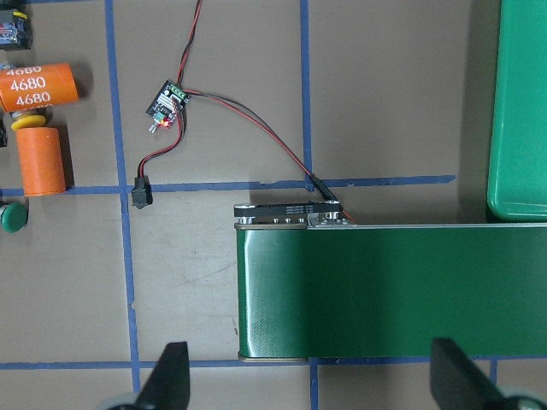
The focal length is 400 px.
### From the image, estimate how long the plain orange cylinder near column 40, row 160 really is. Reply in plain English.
Around 3.2 inches, longest side.

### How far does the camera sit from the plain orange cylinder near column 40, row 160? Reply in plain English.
That's 18.7 inches.

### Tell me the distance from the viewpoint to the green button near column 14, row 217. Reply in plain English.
Depth: 19.6 inches.

